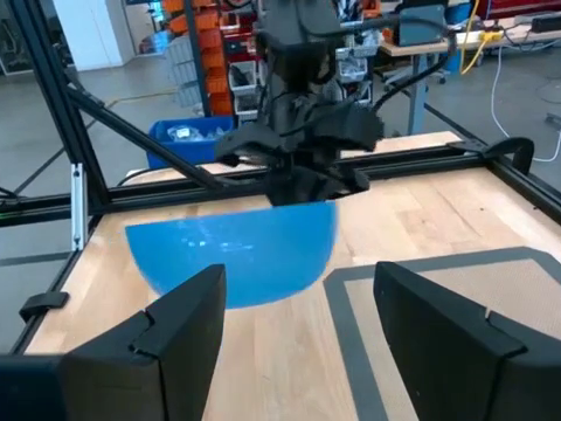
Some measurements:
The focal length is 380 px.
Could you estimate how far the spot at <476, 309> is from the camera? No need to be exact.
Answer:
8 cm
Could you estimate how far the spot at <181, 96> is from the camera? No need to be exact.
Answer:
275 cm
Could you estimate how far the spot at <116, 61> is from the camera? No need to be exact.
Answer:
544 cm
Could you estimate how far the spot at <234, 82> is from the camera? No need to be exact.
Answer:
236 cm
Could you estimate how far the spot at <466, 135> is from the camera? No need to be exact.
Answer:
300 cm
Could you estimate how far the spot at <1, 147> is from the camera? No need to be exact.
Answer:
360 cm
